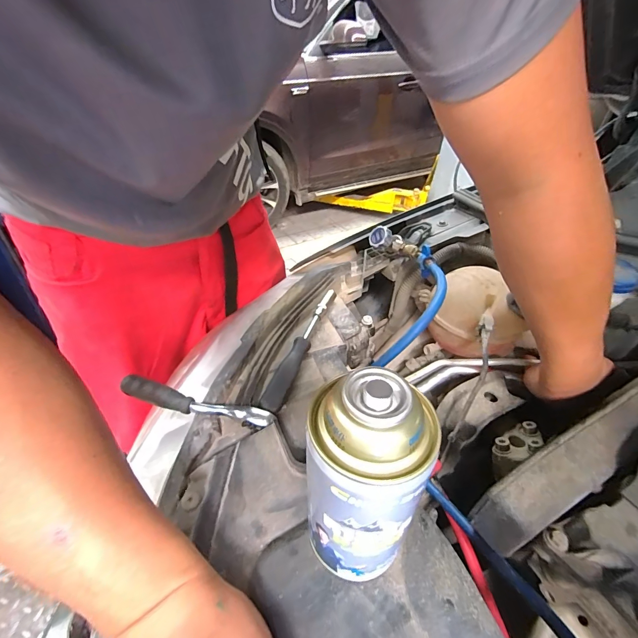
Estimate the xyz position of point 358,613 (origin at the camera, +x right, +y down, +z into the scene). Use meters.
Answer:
(0.024, 0.178, 0.207)

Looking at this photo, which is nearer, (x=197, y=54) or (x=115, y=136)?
(x=197, y=54)

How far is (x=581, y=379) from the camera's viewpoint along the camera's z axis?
0.348 metres

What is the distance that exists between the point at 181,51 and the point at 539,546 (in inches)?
16.70

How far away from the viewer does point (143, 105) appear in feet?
0.621

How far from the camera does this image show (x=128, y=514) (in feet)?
0.611

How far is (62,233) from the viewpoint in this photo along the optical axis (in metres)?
0.399

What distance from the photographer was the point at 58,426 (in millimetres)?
182

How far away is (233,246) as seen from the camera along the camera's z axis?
1.653 feet

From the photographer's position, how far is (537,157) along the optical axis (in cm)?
22.6

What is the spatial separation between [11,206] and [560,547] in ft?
2.007

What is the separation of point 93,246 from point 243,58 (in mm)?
325

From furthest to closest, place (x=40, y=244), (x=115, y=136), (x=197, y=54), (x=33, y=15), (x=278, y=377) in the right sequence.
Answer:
1. (x=40, y=244)
2. (x=278, y=377)
3. (x=115, y=136)
4. (x=197, y=54)
5. (x=33, y=15)

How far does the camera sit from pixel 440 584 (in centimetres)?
21.0

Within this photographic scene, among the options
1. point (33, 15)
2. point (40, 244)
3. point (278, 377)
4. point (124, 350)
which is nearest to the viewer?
point (33, 15)

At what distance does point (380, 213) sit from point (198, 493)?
109.89 inches

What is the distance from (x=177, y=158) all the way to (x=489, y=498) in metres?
0.354

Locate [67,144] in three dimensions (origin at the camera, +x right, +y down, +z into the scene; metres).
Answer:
(-0.148, -0.103, 0.201)

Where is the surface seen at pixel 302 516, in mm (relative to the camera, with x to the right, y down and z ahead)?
(-13, 152, 262)

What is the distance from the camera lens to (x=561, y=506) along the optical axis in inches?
10.22

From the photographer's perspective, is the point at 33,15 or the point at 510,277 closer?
the point at 33,15

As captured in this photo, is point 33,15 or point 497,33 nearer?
point 33,15

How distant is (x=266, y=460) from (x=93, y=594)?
139 millimetres
